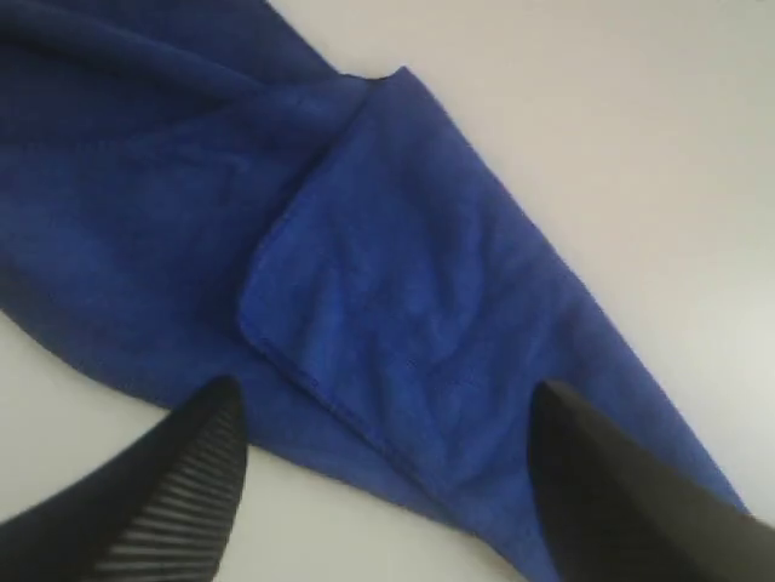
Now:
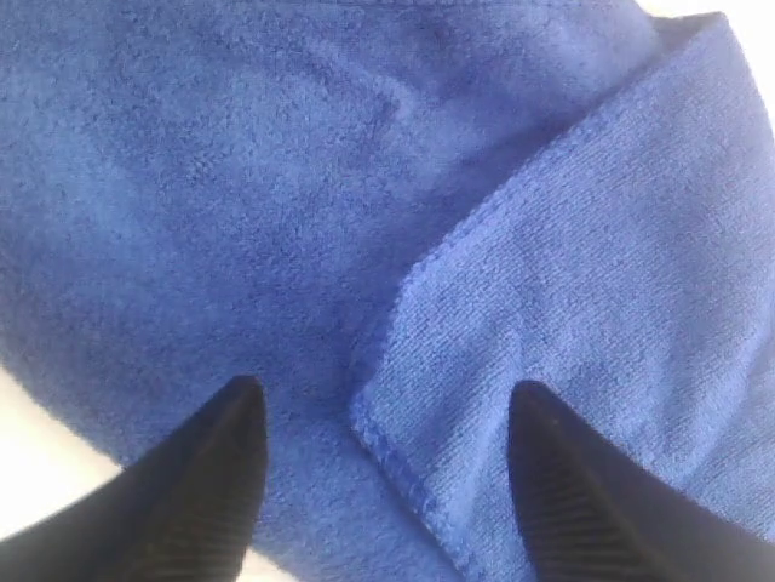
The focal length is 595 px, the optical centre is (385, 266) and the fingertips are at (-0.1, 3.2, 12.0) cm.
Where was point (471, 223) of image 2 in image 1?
[288, 216]
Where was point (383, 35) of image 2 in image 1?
[219, 133]
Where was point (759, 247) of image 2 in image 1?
[457, 182]
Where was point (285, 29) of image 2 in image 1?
[167, 145]
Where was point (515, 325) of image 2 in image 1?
[333, 266]
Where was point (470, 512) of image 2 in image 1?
[332, 376]
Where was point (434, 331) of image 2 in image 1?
[286, 280]
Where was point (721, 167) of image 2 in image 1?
[418, 147]
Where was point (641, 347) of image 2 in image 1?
[411, 259]
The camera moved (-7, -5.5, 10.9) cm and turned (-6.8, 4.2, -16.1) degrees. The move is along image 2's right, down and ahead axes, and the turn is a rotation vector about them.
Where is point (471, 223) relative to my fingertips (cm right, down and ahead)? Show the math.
Same point in image 1: (288, 216)
Lens distortion: small
Without the rotation = (288, 216) rotated by (6.8, -4.2, 16.1) degrees = (269, 111)
Shift in x = 269 − 471 = -202 px
Pixels from centre = 269 − 385 = -116 px
Depth = (focal length × move right − pixels from centre × move ahead) / shift = (595 × (-7) − (-116) × 10.9) / (-202) = (-4165 − (-1264.4)) / (-202) = -2900.6 / (-202) = 14.4 cm
Right of the camera = (x − centre x) × depth / focal length = (471 − 385) × 14.4 / 595 = 2.1 cm
Down from the camera = (y − centre y) × depth / focal length = (223 − 266) × 14.4 / 595 = -1.0 cm
Offset = (right, down, depth) − fingertips = (2.1, -1.0, 14.4) − (-0.1, 3.2, 12.0) = (2.2, -4.2, 2.4) cm
Between the fingers? no
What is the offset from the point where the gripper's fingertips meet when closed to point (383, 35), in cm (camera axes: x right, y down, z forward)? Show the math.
Same point in image 1: (219, 133)
Lens distortion: small
Without the rotation = (219, 133) rotated by (6.8, -4.2, 16.1) degrees = (221, 3)
Shift in x = 221 − 383 = -162 px
Pixels from centre = 221 − 385 = -164 px
Depth = (focal length × move right − pixels from centre × move ahead) / shift = (595 × (-7) − (-164) × 10.9) / (-162) = (-4165 − (-1787.6)) / (-162) = -2377.4 / (-162) = 14.7 cm
Right of the camera = (x − centre x) × depth / focal length = (383 − 385) × 14.7 / 595 = 0.0 cm
Down from the camera = (y − centre y) × depth / focal length = (35 − 266) × 14.7 / 595 = -5.7 cm
Offset = (right, down, depth) − fingertips = (0.0, -5.7, 14.7) − (-0.1, 3.2, 12.0) = (0.1, -8.9, 2.7) cm
Between the fingers? no
